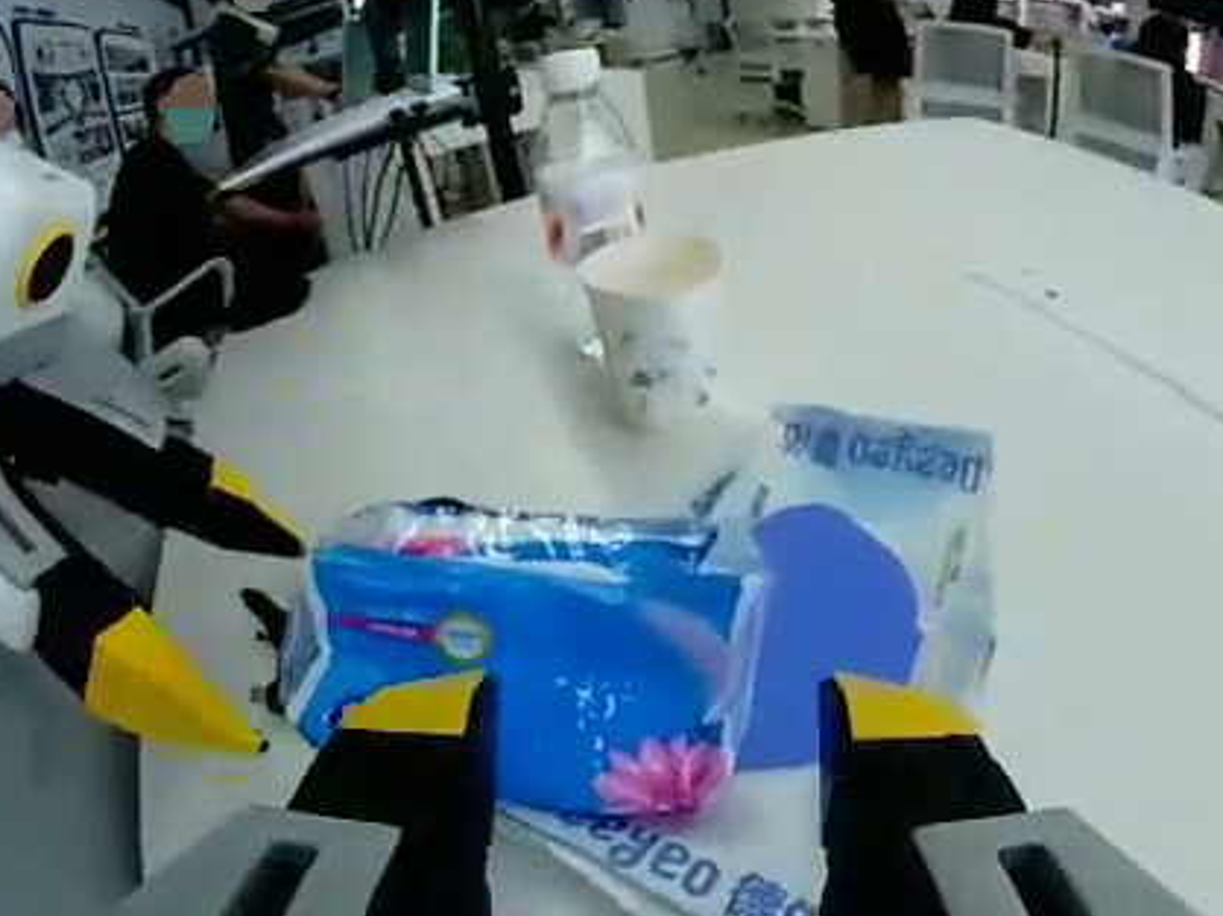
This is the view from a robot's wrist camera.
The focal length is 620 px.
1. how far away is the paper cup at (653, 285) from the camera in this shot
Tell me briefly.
It's about 10.2 inches away.
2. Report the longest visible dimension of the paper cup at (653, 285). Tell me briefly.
It measures roughly 3.6 inches.
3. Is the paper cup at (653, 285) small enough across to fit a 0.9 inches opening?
nope
